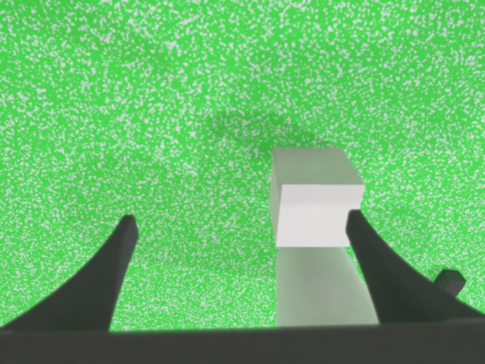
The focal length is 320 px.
How far does the TCP still need to travel forward to reach the level of the cup at column 320, row 288?
about 2.0 cm
How far does the TCP still need to travel forward to reach the level of the cube at column 312, row 196?
about 3.1 cm
How far does the TCP still need to travel forward to reach the level of the surface at column 294, row 164?
about 5.1 cm
How far does the TCP still need to travel forward to reach the level of the surface at column 258, row 313?
about 7.2 cm
How far does the TCP still need to travel forward to reach the level of the surface at column 182, row 7?
about 6.9 cm
which way to nudge the arm for the cube at column 312, row 196, left or right
right
Relative to my fingertips, how far to the side is the cup at column 320, row 288?
right 4.3 cm
